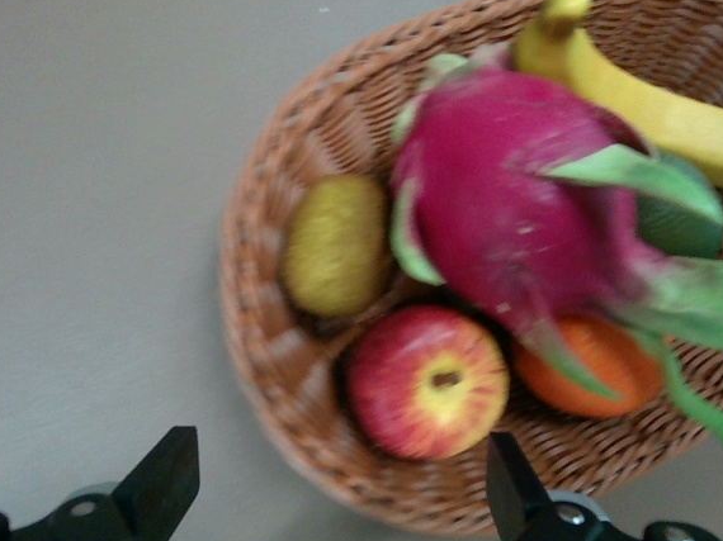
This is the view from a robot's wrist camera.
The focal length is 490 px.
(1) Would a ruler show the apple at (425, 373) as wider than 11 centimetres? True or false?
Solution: false
